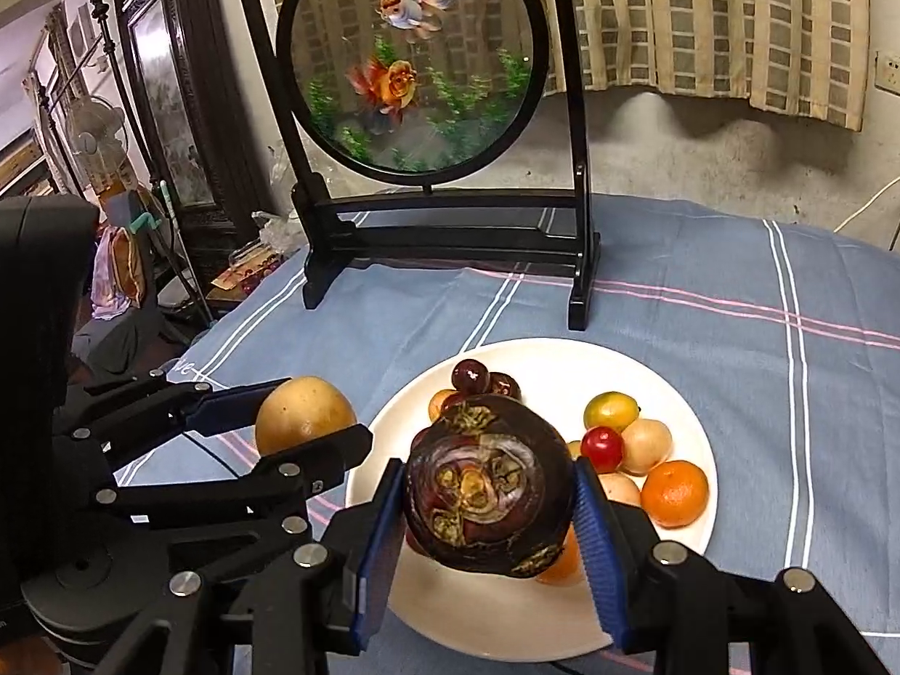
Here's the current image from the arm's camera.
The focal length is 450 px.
Input: Stretching a string straight from the camera to each, which of the orange at x=673, y=496 or the brown fruit at x=302, y=410 needs more string? Return JSON.
Output: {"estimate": "the orange"}
Input: Which appears later when sweeping across the photo from left to right, the orange at x=673, y=496 or the dark purple fruit at x=488, y=477? Return JSON.
Output: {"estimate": "the orange"}
Input: Which side should I shove the small red tomato at x=601, y=444 from, left or right, so it slides out of the frame across the closer side edge? Return JSON.
Output: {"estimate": "left"}
Input: Sorting items by how far they are from the camera, farthest first, does the dark purple fruit at x=488, y=477 come after the small red tomato at x=601, y=444? Return JSON.
Output: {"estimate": "yes"}
Input: Facing the lens head-on, would the brown fruit at x=302, y=410 be off to your left or right? Return JSON.
Output: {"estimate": "right"}
